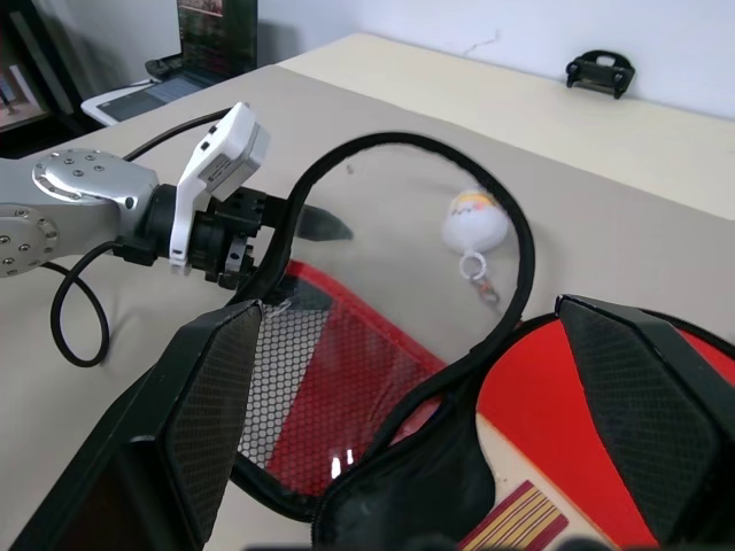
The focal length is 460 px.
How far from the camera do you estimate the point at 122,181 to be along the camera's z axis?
27.0cm

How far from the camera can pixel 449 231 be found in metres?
0.36

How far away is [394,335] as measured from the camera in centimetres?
31.1

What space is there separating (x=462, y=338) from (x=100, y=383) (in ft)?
0.81

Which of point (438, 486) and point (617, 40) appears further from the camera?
point (617, 40)

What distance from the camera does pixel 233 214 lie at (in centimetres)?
28.6

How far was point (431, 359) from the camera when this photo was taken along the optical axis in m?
0.29

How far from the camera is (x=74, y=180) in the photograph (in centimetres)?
25.6

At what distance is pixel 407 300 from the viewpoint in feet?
1.11

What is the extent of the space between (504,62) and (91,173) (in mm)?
618

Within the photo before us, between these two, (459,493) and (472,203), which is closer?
(459,493)

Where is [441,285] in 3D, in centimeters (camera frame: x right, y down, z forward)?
(6.1, 0.7, 34.7)

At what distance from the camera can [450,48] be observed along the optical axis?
728mm

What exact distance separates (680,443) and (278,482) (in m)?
0.22

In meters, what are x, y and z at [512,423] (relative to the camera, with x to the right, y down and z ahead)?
(0.085, 0.083, 0.257)

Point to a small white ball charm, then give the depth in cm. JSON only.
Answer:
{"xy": [478, 227], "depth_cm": 34.9}

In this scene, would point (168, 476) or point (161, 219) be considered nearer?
point (168, 476)

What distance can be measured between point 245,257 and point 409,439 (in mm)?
147
